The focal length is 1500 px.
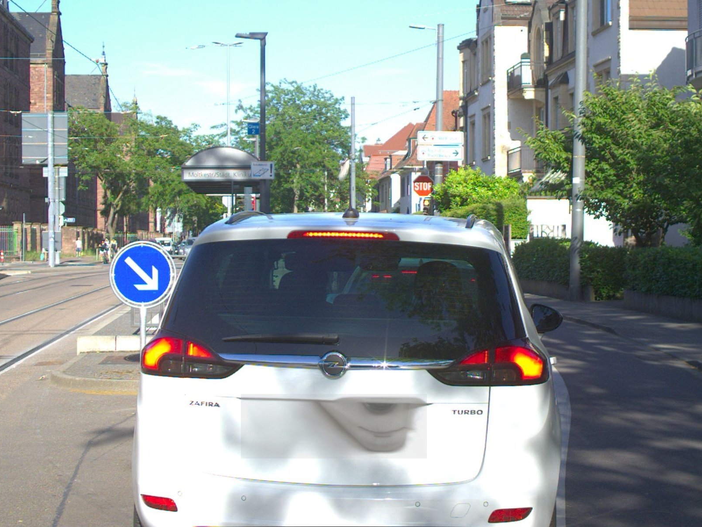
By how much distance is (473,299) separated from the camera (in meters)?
5.88

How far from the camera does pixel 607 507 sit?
8957mm

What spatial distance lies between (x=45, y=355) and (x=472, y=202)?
132ft

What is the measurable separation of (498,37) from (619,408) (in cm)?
5713

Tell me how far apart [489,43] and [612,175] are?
127ft

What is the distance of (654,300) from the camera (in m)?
30.0

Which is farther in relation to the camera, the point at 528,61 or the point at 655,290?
the point at 528,61

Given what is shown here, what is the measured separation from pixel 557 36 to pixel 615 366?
153ft

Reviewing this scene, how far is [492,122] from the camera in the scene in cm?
7130

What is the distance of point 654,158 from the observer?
30301 millimetres

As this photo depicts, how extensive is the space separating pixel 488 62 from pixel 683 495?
6575 cm

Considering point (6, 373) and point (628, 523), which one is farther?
point (6, 373)

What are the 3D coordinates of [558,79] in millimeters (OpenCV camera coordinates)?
(8751, -7734, 63630)

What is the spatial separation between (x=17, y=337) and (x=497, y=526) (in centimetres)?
1751

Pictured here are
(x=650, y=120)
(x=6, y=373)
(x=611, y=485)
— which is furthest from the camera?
(x=650, y=120)

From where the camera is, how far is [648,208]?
34399mm

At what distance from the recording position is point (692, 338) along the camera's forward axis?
23.3 m

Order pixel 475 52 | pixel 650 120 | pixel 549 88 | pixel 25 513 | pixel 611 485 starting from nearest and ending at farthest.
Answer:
pixel 25 513, pixel 611 485, pixel 650 120, pixel 549 88, pixel 475 52

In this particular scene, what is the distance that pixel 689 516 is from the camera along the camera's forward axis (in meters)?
8.75

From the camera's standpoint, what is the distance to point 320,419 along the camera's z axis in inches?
231

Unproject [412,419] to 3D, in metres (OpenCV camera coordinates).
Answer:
(0.24, 0.60, 5.83)

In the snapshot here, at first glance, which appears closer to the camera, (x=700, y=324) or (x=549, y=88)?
(x=700, y=324)

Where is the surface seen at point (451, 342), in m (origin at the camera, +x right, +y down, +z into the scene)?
(0.39, 0.31, 5.86)
